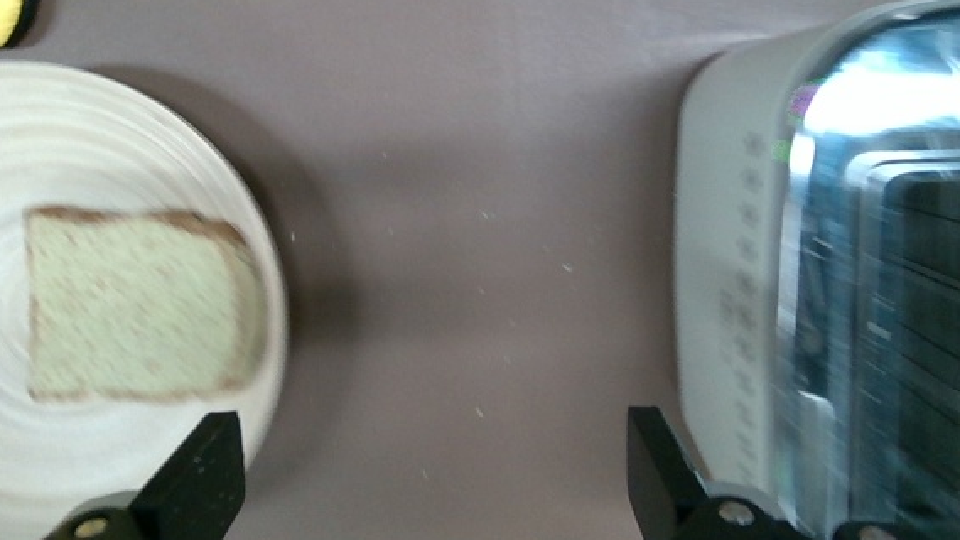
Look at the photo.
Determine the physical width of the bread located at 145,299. 0.150 m or so.
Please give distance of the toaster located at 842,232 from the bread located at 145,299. approx 0.373 m
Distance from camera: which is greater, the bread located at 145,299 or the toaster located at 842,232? Probably the bread.
